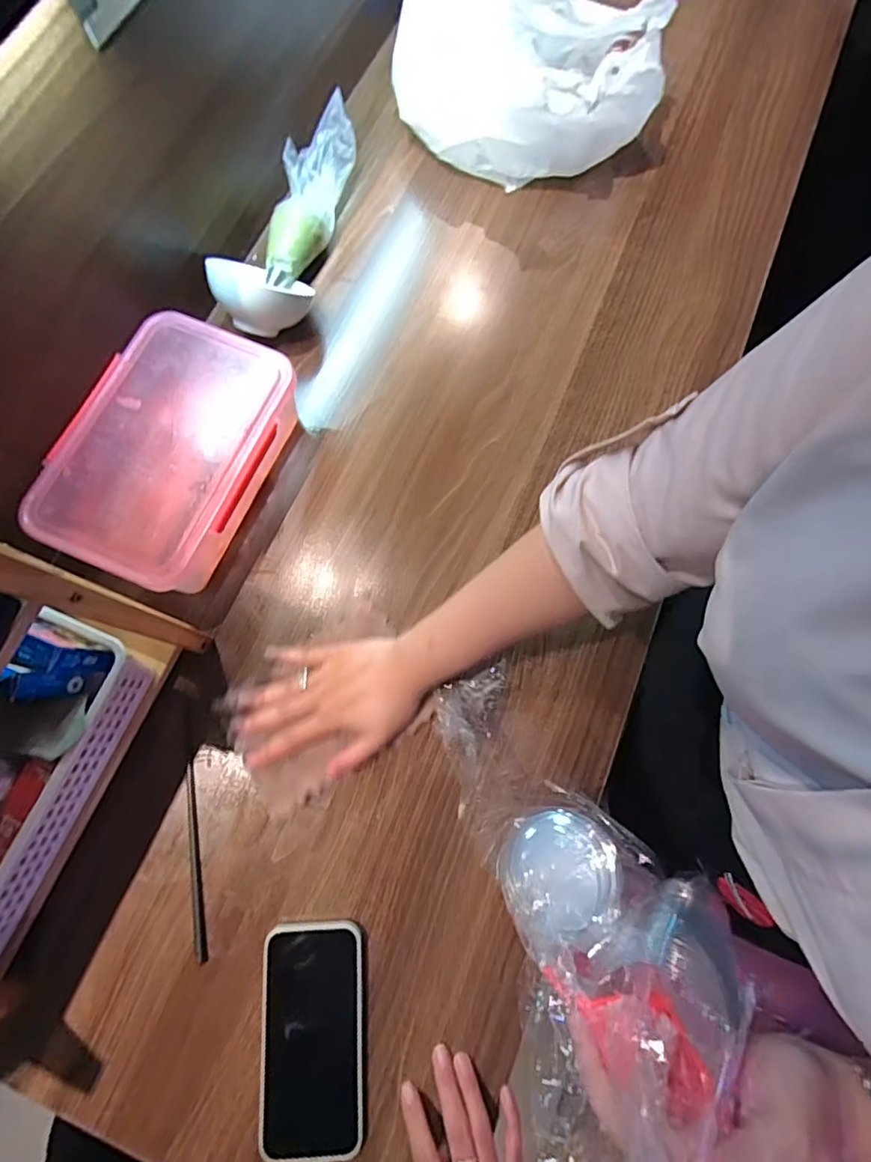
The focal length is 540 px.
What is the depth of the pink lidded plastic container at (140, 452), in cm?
53.9
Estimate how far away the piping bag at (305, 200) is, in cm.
63.5
